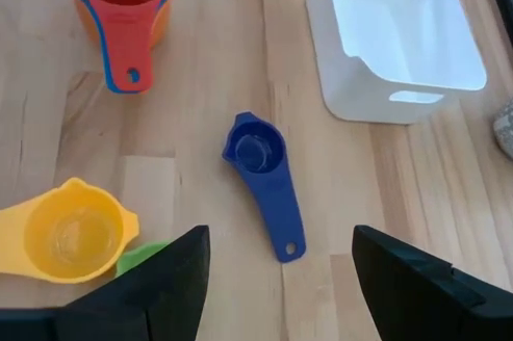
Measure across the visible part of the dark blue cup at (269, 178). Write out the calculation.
Real span ≈ 13.3 cm
Edge pixels: (236, 115), (305, 247)
Apparent span = √((305 - 236)² + (247 - 115)²) = 149 px
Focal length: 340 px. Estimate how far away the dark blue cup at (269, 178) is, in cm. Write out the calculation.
Depth = focal length × real span / apparent span = 340 × 13.3 / 149 = 30.3 cm
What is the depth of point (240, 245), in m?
0.29
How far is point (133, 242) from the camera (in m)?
0.27
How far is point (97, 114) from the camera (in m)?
0.29
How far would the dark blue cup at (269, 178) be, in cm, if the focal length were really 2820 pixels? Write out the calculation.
Depth = focal length × real span / apparent span = 2820 × 13.3 / 149 = 251.7 cm
